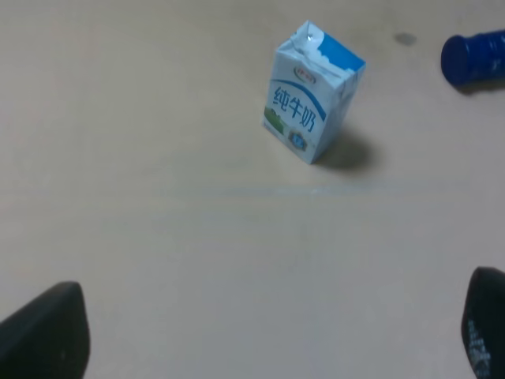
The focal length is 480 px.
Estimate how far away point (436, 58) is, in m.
0.53
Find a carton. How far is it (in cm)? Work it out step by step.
Pixel: (313, 95)
Edge pixels: (272, 65), (343, 117)
Apparent size = √((343 - 272)² + (117 - 65)²) = 88 px
Physical size ≈ 7.7 cm
Distance from the camera = focal length × physical size / apparent size = 480 × 7.7 / 88 = 42.0 cm
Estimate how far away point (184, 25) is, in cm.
52.4
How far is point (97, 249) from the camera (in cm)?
40.0
